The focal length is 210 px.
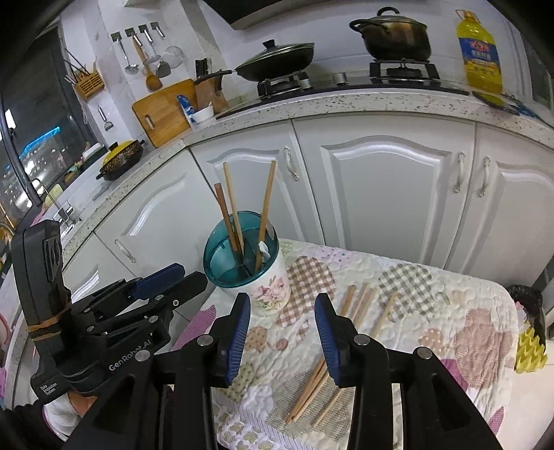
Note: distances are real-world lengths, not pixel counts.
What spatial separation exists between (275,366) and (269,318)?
0.283 ft

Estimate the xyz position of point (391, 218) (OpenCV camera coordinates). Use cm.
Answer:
(31.5, -7.7, 53.9)

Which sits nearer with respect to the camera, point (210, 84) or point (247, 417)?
point (247, 417)

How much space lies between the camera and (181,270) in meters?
0.198

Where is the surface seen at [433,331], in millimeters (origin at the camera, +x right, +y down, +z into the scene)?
(226, 125, 233)

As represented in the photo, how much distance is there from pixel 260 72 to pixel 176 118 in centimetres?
53.2

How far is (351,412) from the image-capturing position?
0.202 m

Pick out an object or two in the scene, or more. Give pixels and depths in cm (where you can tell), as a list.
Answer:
- yellow oil bottle [480, 55]
- patchwork quilt [433, 312]: 25.2 cm
- speckled counter [346, 100]: 34.5 cm
- utensil holder [267, 287]: 29.3 cm

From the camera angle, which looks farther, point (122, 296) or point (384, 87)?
point (384, 87)

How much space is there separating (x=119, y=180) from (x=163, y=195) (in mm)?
236

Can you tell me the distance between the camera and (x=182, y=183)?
0.721 metres

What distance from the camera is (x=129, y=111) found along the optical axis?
0.742 metres

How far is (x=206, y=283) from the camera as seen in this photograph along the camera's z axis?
0.570ft

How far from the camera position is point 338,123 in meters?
0.417

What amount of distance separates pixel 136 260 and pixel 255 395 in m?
0.600

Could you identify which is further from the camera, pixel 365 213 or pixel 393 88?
pixel 365 213

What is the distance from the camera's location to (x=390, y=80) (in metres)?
0.388

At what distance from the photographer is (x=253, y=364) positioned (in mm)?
294
